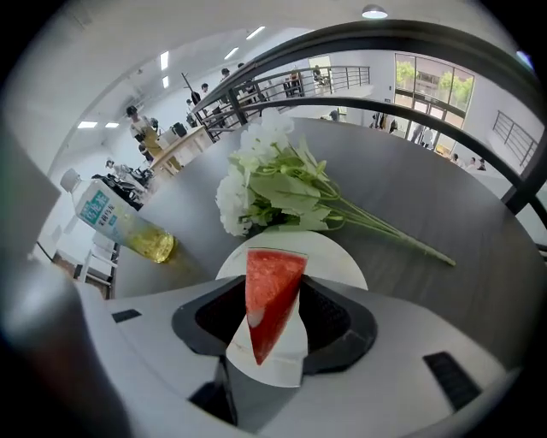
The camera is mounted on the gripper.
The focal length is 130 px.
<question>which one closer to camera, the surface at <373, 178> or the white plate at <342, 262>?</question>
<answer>the white plate at <342, 262></answer>
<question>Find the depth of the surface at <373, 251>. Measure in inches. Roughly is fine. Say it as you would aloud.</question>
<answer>four inches</answer>
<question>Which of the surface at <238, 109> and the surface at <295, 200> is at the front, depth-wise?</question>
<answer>the surface at <295, 200></answer>
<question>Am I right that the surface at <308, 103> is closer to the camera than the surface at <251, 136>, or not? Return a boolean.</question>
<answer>false</answer>
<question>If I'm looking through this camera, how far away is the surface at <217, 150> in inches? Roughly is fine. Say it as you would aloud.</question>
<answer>sixteen inches</answer>
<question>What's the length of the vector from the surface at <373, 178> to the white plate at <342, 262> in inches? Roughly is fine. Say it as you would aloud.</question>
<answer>five inches</answer>
